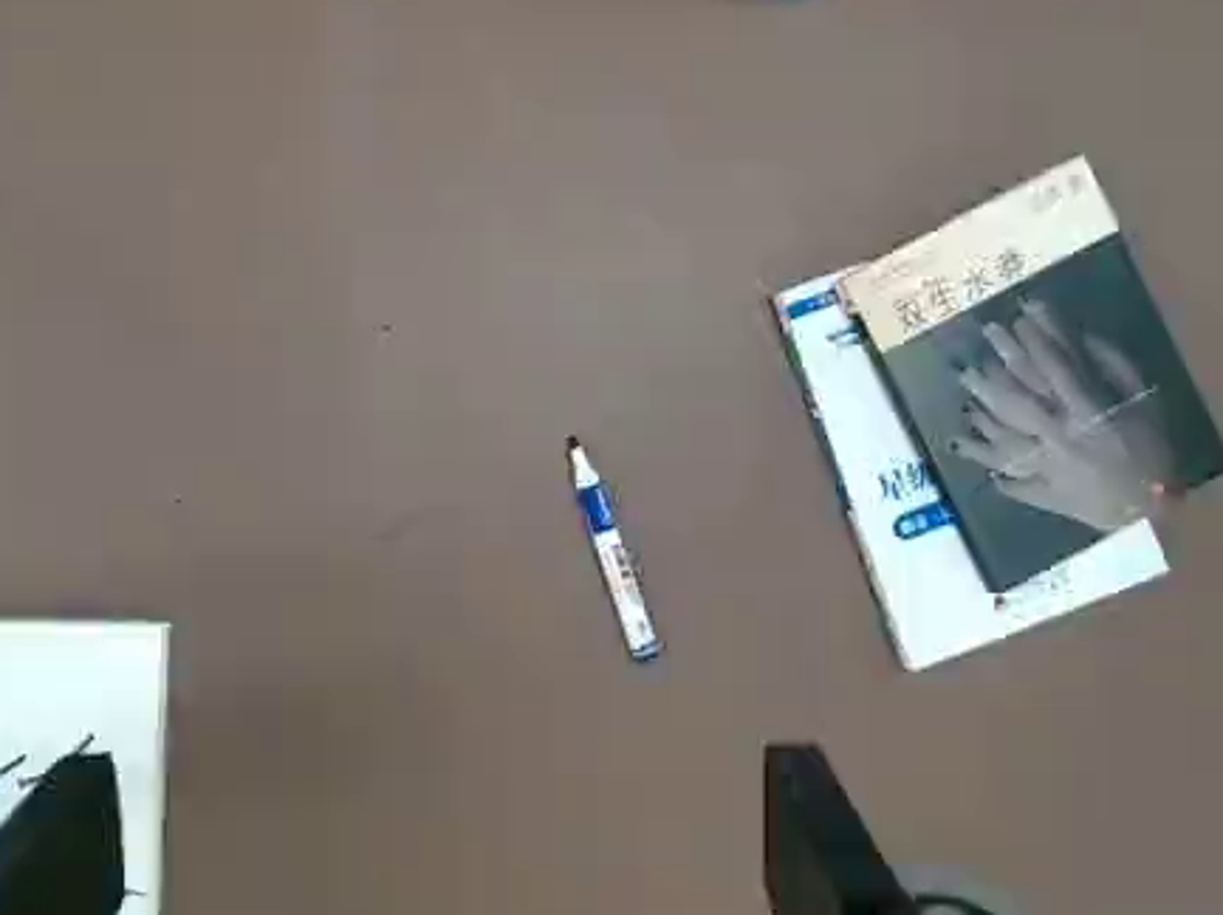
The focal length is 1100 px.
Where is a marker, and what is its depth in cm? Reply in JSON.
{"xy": [594, 495], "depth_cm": 63.8}
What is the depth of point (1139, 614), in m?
0.665
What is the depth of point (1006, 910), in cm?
65.0
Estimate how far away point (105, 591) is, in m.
0.626
